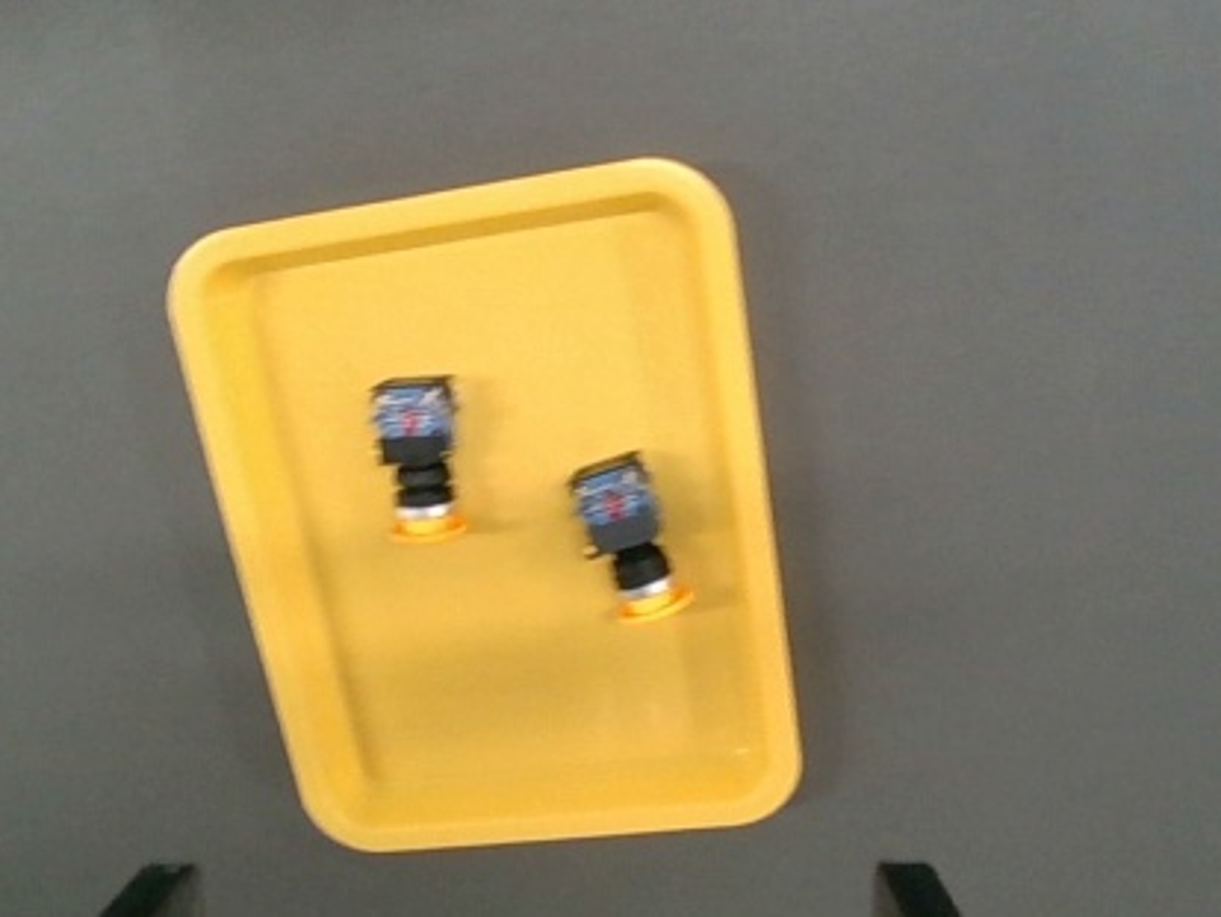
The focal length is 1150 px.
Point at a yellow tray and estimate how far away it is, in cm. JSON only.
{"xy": [470, 697], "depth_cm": 61.4}
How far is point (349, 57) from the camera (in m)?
0.526
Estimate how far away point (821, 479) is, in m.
0.558
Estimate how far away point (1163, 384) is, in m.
0.524
